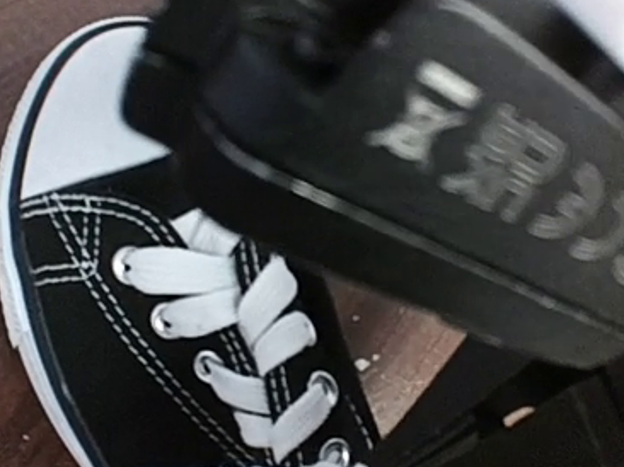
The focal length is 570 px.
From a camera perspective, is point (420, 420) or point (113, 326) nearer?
point (420, 420)

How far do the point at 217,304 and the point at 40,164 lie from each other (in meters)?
0.060

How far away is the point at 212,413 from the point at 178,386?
1.1 cm

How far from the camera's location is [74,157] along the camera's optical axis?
0.141m

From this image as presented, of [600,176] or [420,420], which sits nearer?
[600,176]

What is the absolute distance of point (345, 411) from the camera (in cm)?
14.4

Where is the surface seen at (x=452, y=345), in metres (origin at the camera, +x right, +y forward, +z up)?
(0.053, 0.211, -0.043)

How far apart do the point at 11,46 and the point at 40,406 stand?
124 mm

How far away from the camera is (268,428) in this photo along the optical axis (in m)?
0.137

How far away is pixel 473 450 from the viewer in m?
0.090

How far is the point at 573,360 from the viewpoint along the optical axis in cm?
4.9

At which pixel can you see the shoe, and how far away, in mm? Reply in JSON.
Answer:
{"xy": [140, 309], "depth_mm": 141}

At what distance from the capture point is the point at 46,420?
148 mm

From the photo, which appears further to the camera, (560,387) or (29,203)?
(29,203)

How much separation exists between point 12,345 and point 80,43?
86 millimetres

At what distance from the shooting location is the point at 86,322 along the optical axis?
0.136 metres

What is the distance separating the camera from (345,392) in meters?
0.147

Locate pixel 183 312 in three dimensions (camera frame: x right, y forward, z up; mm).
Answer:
(-32, 139, -19)
